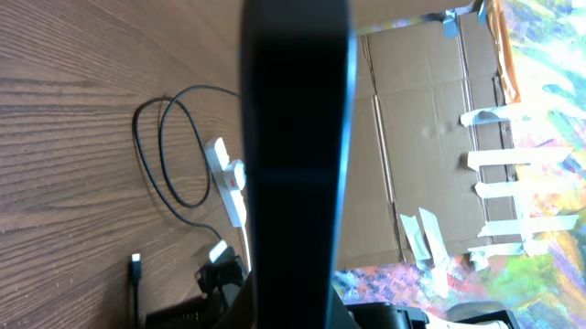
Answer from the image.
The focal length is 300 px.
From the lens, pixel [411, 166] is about 105.3 centimetres away.
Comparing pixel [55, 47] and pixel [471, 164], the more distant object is pixel [471, 164].
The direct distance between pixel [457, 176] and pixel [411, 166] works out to 16.3 centimetres.
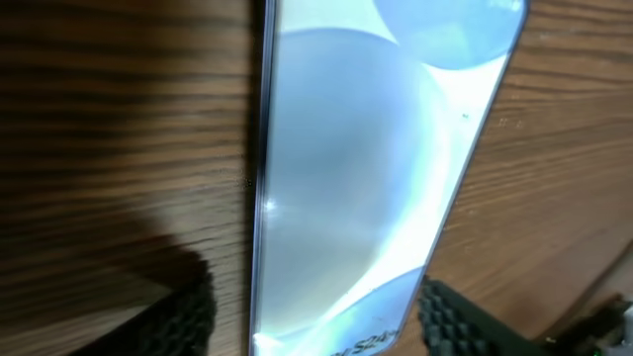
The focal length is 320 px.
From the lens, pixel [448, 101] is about 9.0 centimetres away.
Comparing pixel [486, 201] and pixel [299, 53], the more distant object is pixel [486, 201].
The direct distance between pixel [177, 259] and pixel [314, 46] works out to 6.5 centimetres.
